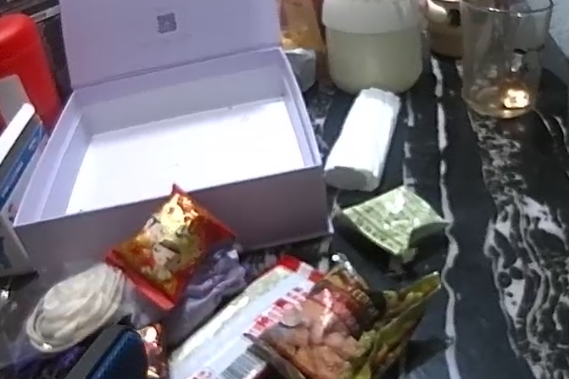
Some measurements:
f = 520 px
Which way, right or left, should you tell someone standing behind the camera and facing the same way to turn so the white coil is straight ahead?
left
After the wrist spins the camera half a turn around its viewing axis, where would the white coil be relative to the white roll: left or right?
right
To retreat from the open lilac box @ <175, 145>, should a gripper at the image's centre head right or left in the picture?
right
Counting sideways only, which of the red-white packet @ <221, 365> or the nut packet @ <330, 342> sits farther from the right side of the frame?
the red-white packet
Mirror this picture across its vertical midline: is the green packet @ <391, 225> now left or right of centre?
left
